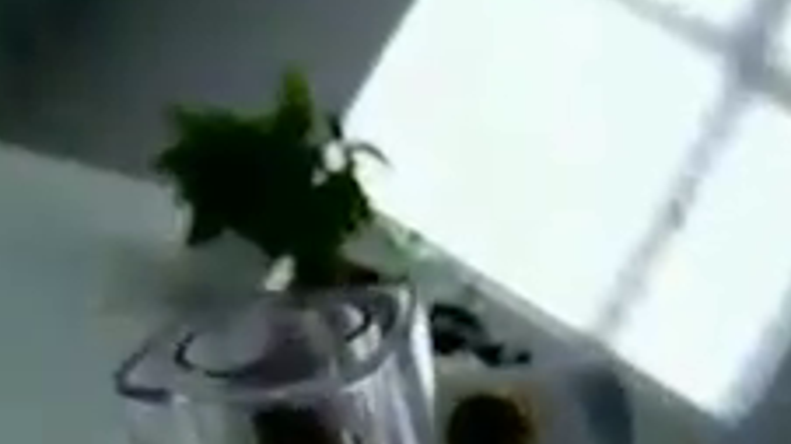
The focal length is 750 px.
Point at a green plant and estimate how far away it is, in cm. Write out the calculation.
Position in the image: (271, 180)
Endpoints: (176, 133), (373, 207)
Size in pixels = √((373 - 176)² + (207 - 133)²) = 210 px
True size ≈ 32.9 cm
Depth = focal length × true size / size in pixels = 750 × 32.9 / 210 = 117.5 cm
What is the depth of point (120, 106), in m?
2.85
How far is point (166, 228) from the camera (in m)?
1.44
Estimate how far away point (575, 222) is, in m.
2.32
